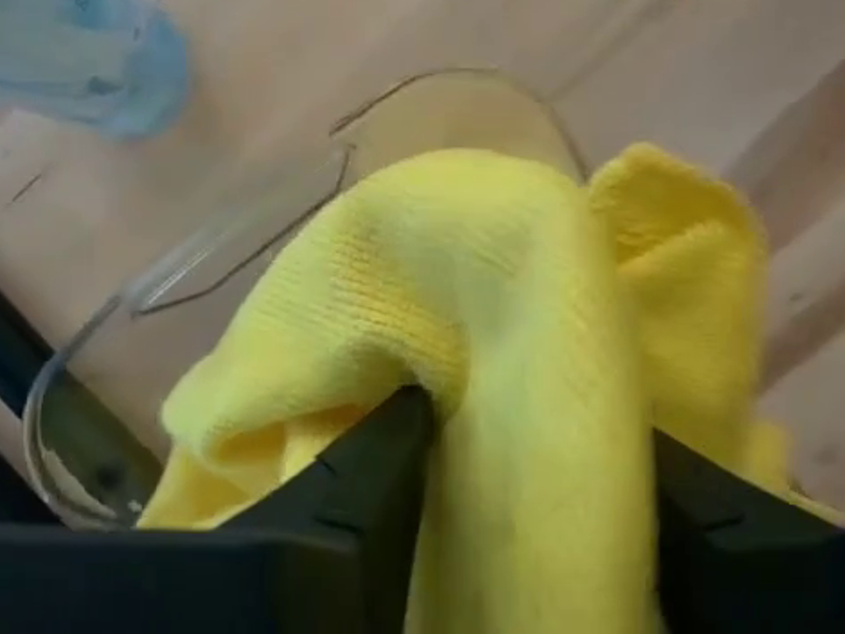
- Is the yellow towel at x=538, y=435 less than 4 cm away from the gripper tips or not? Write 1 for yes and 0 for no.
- 1
